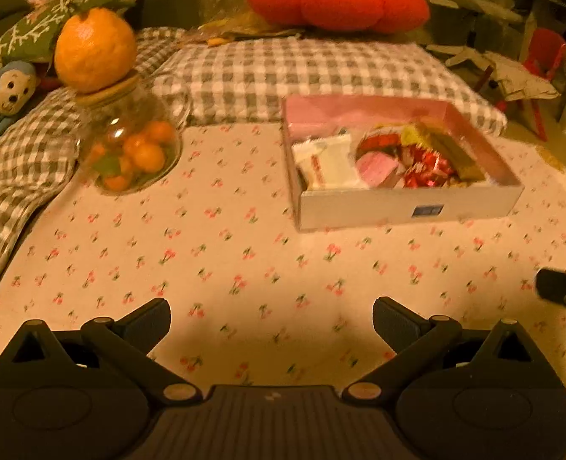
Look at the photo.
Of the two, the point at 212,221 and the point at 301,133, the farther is the point at 301,133.
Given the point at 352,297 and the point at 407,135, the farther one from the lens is the point at 407,135.
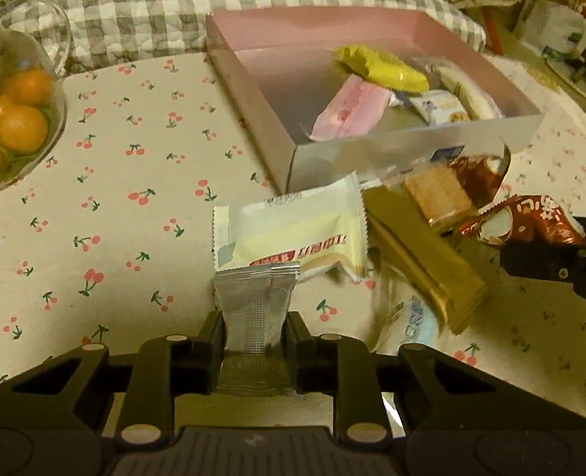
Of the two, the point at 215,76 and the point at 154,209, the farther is the point at 215,76.
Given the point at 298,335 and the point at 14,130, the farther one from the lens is the point at 14,130.
